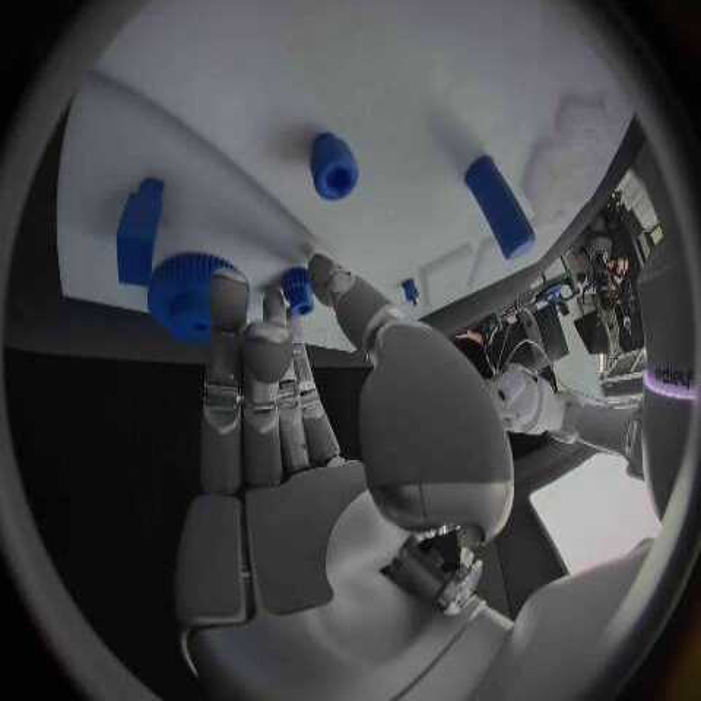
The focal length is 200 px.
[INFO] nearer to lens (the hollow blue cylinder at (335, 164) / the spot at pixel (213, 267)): the hollow blue cylinder at (335, 164)
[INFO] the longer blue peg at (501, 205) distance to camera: 56 millimeters
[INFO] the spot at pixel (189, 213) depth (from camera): 60 millimeters
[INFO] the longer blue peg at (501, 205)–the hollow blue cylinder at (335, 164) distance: 67 millimeters
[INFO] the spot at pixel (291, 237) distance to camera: 95 millimeters
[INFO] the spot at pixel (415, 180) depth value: 76 millimeters
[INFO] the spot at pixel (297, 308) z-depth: 119 millimeters
